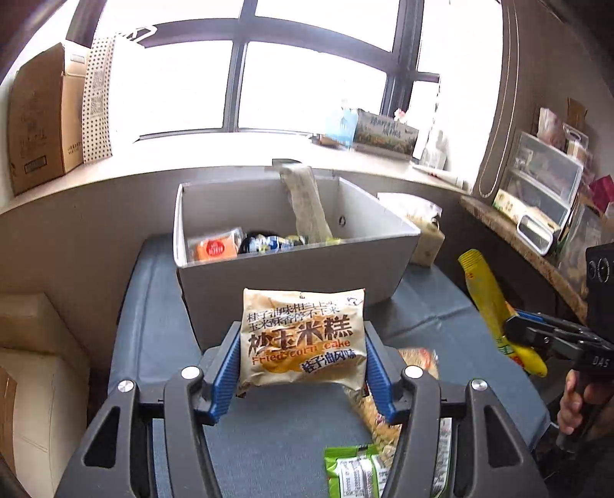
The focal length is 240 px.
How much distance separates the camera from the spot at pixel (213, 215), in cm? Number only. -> 35
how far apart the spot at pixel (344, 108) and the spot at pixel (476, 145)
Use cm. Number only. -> 50
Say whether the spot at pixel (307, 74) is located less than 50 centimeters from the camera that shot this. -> no
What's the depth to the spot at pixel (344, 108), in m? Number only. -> 0.72
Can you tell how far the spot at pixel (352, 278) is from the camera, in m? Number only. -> 0.27
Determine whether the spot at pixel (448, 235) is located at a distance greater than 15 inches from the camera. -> yes
